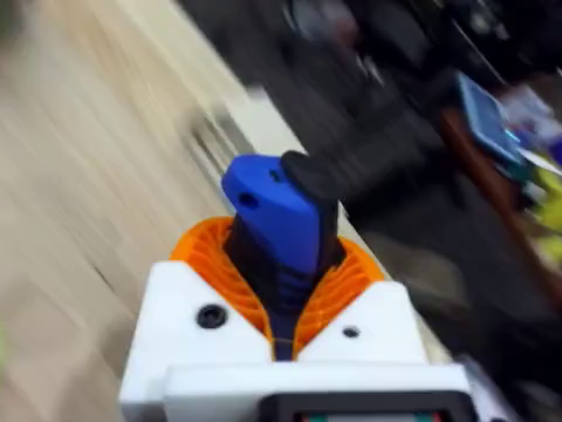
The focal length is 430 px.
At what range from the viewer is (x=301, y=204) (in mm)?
160

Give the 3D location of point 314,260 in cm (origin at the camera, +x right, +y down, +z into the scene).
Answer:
(1.3, 1.9, 16.7)

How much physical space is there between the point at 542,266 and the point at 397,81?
7.214 feet

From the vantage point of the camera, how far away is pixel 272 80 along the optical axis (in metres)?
2.224

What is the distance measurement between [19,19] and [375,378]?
49.1 cm

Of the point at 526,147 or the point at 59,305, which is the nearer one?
the point at 59,305

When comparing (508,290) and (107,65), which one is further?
(508,290)

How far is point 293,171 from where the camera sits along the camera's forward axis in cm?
16.3

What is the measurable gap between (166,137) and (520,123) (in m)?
1.459

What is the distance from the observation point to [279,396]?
0.101 meters

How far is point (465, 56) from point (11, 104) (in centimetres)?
293.0

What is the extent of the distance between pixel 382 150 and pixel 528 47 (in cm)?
141.0

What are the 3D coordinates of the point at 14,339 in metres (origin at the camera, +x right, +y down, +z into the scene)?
(-0.187, 0.090, 0.300)

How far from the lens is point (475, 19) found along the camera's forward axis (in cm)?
291.3

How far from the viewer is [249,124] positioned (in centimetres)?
47.8

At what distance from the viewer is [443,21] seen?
278.8cm

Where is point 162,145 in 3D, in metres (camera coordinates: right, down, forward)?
(-0.128, -0.070, 0.458)

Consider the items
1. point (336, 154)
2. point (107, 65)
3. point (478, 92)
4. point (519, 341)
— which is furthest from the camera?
point (519, 341)

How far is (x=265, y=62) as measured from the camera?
89.06 inches

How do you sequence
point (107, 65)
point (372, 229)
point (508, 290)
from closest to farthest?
point (107, 65) < point (372, 229) < point (508, 290)

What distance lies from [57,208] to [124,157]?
0.286ft

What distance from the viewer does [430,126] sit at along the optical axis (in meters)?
3.098

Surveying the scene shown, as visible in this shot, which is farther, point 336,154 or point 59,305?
point 336,154
